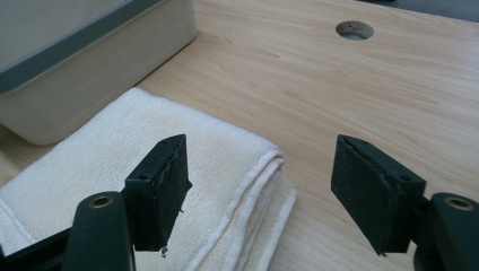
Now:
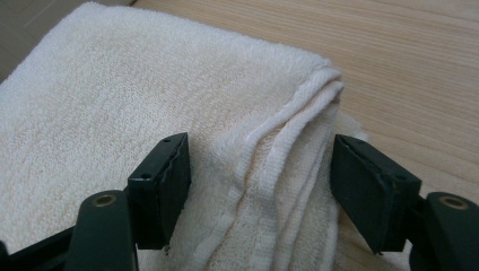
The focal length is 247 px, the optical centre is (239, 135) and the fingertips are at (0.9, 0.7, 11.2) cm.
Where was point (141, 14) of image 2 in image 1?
[175, 105]
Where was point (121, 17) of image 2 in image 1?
[161, 105]
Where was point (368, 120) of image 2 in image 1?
[299, 182]
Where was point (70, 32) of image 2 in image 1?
[128, 109]
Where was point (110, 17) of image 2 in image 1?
[154, 104]
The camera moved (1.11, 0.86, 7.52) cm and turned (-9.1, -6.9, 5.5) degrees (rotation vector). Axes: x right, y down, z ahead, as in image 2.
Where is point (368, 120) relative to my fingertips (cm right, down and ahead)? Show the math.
Same point in image 1: (299, 182)
Lens distortion: small
With the camera's turn undone = (299, 182) rotated by (9.1, 6.9, -5.5) degrees = (333, 136)
Parallax in x = 333 − 368 = -35 px
Pixels from centre = 333 − 239 = 94 px
Depth = (focal length × move right − pixels from centre × move ahead) / parallax = (247 × 1.11 − 94 × 7.52) / (-35) = (274.17 − 706.88) / (-35) = -432.71 / (-35) = 12.4 cm
Right of the camera = (x − centre x) × depth / focal length = (368 − 239) × 12.4 / 247 = 6.5 cm
Down from the camera = (y − centre y) × depth / focal length = (120 − 135) × 12.4 / 247 = -0.8 cm
Offset = (right, down, depth) − fingertips = (6.5, -0.8, 12.4) − (0.9, 0.7, 11.2) = (5.6, -1.5, 1.2) cm
Between the fingers? no
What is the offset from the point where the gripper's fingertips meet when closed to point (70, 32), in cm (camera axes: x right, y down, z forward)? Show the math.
Same point in image 1: (128, 109)
Lens distortion: small
With the camera's turn undone = (128, 109) rotated by (9.1, 6.9, -5.5) degrees = (156, 80)
Parallax in x = 156 − 70 = 86 px
Pixels from centre = 156 − 239 = -83 px
Depth = (focal length × move right − pixels from centre × move ahead) / parallax = (247 × 1.11 − (-83) × 7.52) / 86 = (274.17 − (-624.16)) / 86 = 898.33 / 86 = 10.4 cm
Right of the camera = (x − centre x) × depth / focal length = (70 − 239) × 10.4 / 247 = -7.1 cm
Down from the camera = (y − centre y) × depth / focal length = (32 − 135) × 10.4 / 247 = -4.3 cm
Offset = (right, down, depth) − fingertips = (-7.1, -4.3, 10.4) − (0.9, 0.7, 11.2) = (-8.0, -5.0, -0.8) cm
Between the fingers? no
